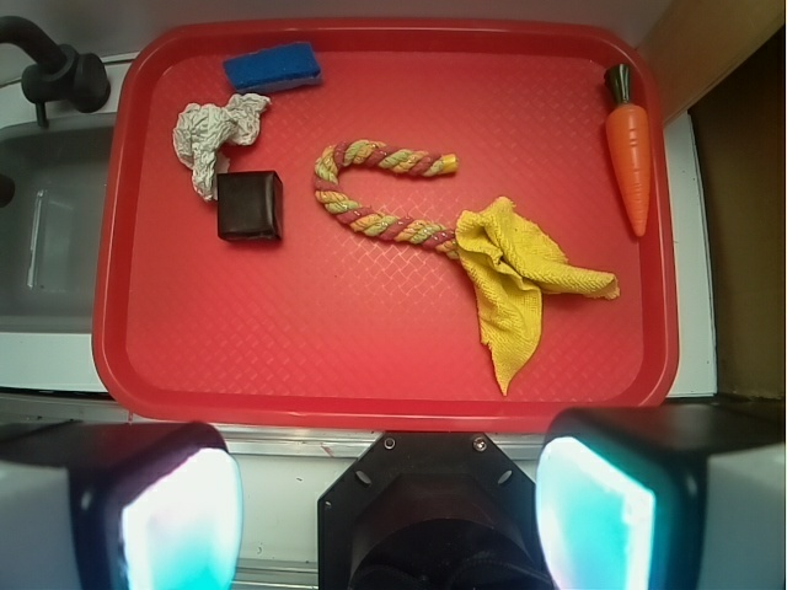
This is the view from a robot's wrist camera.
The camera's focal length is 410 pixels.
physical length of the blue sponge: 3.0 inches
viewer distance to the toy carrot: 11.8 inches
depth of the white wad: 11.8 inches
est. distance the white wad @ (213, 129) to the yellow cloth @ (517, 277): 9.8 inches
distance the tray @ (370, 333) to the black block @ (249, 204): 5.2 inches
